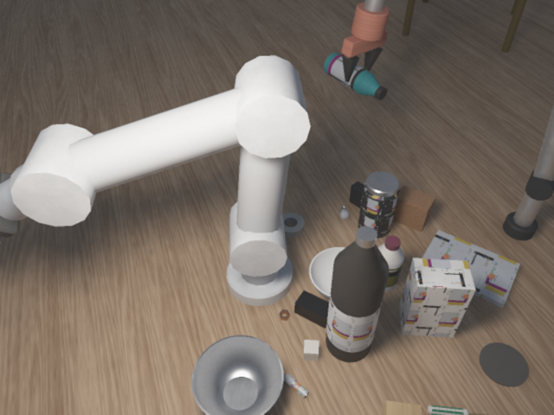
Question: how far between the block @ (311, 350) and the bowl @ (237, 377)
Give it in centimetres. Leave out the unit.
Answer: 14.3

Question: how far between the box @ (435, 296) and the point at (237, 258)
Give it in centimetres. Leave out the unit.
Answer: 36.1

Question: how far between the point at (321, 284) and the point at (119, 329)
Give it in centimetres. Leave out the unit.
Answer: 42.2

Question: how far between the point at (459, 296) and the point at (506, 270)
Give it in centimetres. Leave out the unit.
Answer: 26.4

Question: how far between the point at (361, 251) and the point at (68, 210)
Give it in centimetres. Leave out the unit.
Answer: 43.8

